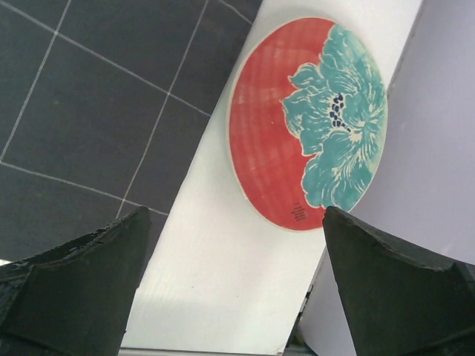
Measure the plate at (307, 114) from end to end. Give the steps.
Actual span ~ 20.9 cm
Edges: (307, 18), (307, 229)
Span in pixels = 229 - 18 = 211 px
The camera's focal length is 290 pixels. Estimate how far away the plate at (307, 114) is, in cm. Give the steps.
Depth = focal length * actual span / span in pixels = 290 * 20.9 / 211 = 28.7 cm
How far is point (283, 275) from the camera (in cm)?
34.2
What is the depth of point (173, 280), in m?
0.273
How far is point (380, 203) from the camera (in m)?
0.394
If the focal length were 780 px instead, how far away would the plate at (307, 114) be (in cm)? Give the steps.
Depth = focal length * actual span / span in pixels = 780 * 20.9 / 211 = 77.3 cm
